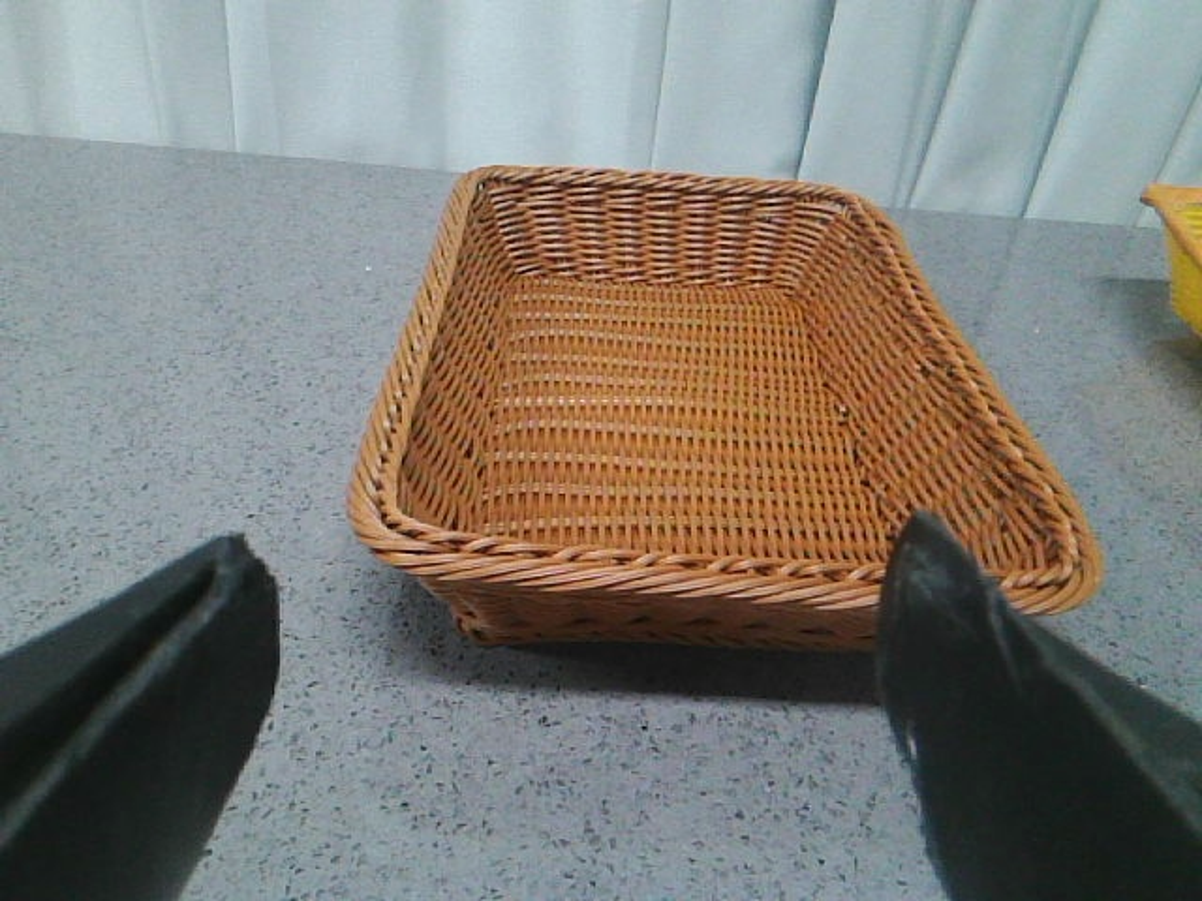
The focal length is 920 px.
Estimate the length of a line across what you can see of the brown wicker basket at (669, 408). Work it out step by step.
Real span ≈ 24.3 cm
Edges: (375, 403), (1012, 411)
Span in pixels = √((1012 - 375)² + (411 - 403)²) = 637 px
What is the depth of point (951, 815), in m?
0.088
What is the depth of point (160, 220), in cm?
59.1
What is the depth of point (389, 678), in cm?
31.0
